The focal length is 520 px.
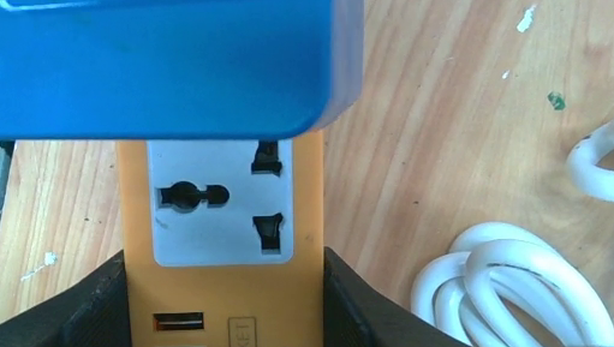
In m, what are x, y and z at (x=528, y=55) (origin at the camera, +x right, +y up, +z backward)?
(0.063, 0.034, -0.158)

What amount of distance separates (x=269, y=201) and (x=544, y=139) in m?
0.09

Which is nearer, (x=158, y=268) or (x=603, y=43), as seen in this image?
(x=158, y=268)

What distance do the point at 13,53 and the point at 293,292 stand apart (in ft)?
0.29

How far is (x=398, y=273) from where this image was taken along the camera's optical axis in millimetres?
168

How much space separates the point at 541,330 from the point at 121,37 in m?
0.16

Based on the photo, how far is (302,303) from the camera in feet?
0.42

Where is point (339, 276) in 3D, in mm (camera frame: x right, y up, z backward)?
(7, -23, -118)

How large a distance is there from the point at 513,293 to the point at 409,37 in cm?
8.0

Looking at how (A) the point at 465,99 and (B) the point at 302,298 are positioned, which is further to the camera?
(A) the point at 465,99

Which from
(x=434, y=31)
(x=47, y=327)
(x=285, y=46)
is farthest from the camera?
(x=434, y=31)

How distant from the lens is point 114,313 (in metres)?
0.11

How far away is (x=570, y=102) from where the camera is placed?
0.527 ft

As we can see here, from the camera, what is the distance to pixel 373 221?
16.5 centimetres

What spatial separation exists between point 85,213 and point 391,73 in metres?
0.10

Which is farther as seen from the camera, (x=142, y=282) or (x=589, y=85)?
(x=589, y=85)

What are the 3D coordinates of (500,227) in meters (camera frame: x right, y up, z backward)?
(0.055, -0.016, -0.155)

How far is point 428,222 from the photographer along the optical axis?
0.17 metres

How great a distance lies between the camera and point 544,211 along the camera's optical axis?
0.546 feet

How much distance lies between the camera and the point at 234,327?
0.13 metres

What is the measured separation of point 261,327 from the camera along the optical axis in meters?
0.13

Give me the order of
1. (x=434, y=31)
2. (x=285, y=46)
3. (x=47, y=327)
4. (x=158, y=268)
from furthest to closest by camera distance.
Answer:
(x=434, y=31)
(x=158, y=268)
(x=47, y=327)
(x=285, y=46)

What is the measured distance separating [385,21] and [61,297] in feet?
0.37
